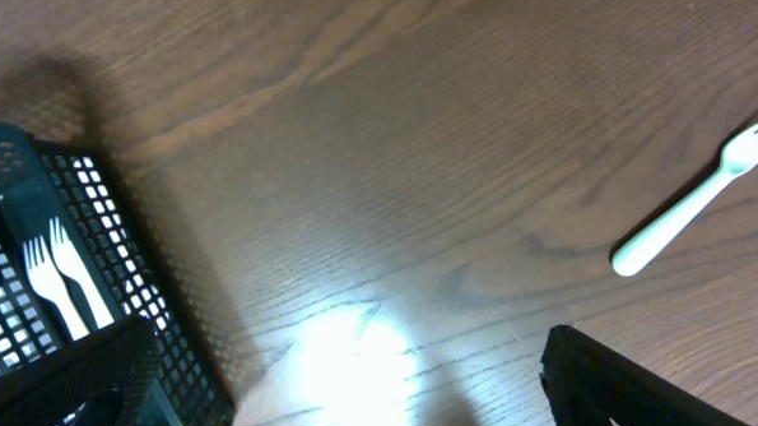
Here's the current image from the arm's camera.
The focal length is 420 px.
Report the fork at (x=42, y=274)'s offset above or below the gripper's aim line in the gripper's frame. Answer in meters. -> Down: 0.125 m.
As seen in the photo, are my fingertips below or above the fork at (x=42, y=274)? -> Below.
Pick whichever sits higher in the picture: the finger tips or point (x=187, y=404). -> The finger tips.
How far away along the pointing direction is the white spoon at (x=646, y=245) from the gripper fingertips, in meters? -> About 0.203 m.
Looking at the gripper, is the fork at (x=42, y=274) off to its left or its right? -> Left.
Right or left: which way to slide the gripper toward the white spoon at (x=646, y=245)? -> Right.
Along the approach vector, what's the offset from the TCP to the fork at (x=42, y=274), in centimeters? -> About 20.9 cm.
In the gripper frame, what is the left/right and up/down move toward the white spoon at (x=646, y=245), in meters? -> Right: 0.229 m, down: 0.091 m.
